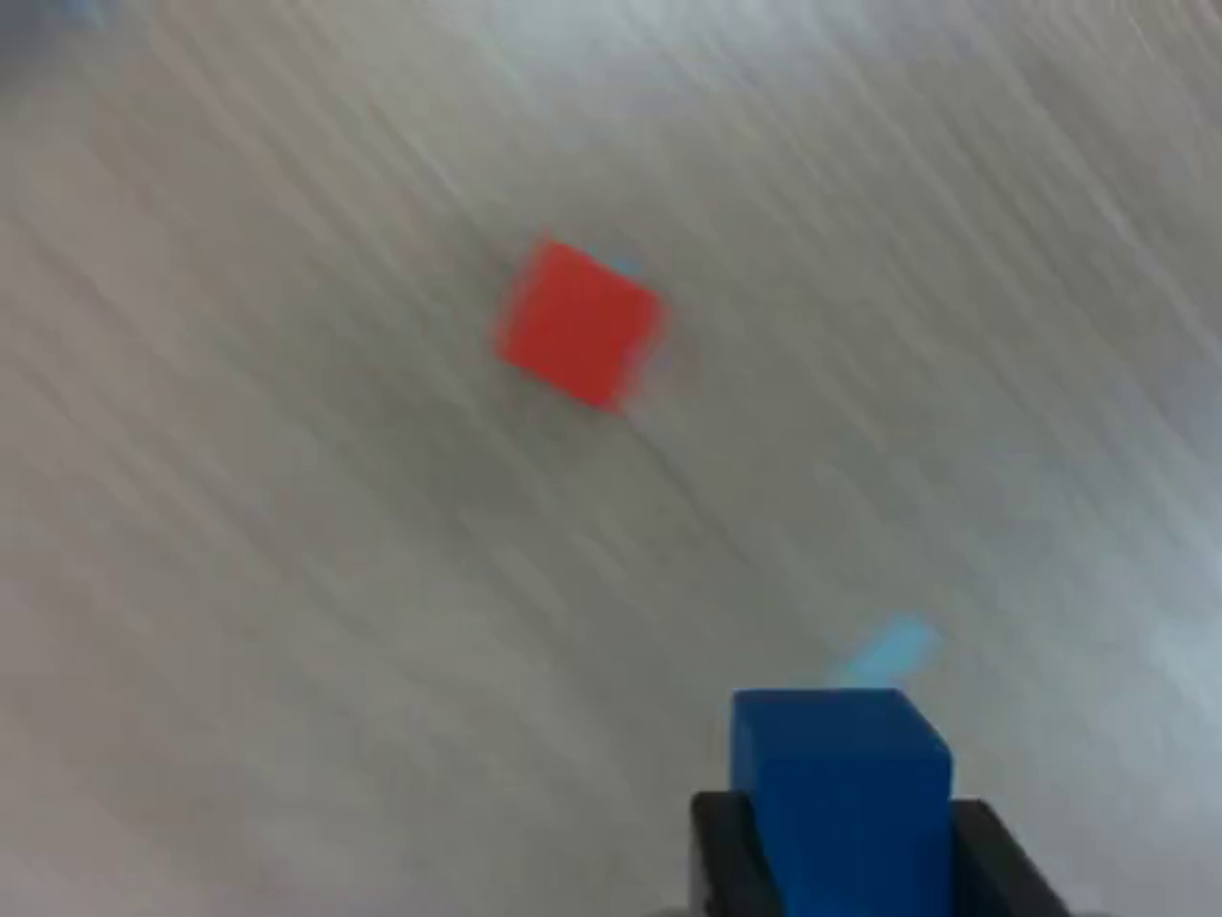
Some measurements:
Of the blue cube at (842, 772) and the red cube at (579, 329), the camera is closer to the blue cube.
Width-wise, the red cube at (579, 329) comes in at 27 mm.
